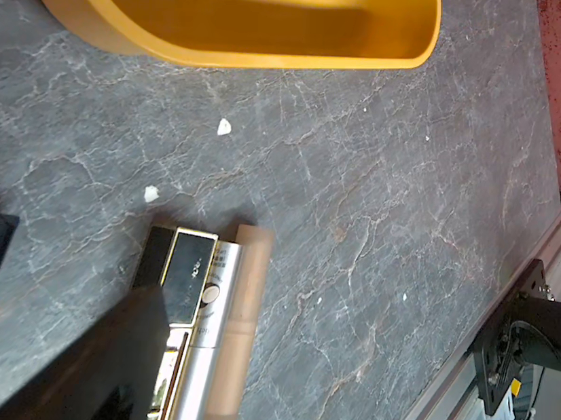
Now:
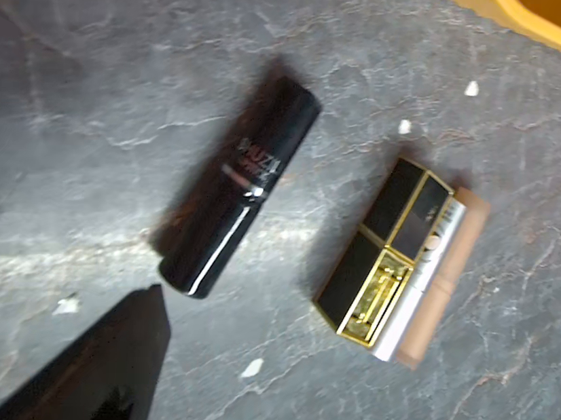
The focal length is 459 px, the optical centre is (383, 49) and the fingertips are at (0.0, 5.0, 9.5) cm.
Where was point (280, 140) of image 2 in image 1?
out of view
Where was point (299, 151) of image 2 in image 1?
[2, 277]
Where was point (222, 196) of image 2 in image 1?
out of view
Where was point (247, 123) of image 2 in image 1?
out of view
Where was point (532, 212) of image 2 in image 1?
[334, 212]
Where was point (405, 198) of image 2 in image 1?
[160, 268]
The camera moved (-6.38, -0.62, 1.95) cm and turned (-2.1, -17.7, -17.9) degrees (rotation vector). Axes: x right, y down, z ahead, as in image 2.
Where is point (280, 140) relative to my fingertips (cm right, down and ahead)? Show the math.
Same point in image 1: out of view, so can't triangulate
Depth ≈ 17.0 cm
Right of the camera ≈ -3.8 cm
Down from the camera ≈ 3.2 cm
Offset = (right, down, depth) − fingertips = (-3.8, 3.2, 17.0) − (0.0, 5.0, 9.5) = (-3.8, -1.8, 7.5) cm
If I closed now, would that point be between the fingertips? no
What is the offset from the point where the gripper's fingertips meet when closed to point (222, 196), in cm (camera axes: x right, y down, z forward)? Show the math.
Same point in image 1: out of view, so can't triangulate
Depth ≈ 16.1 cm
Right of the camera ≈ -5.7 cm
Down from the camera ≈ 4.8 cm
Offset = (right, down, depth) − fingertips = (-5.7, 4.8, 16.1) − (0.0, 5.0, 9.5) = (-5.7, -0.2, 6.6) cm
If I closed now, would that point be between the fingertips? no
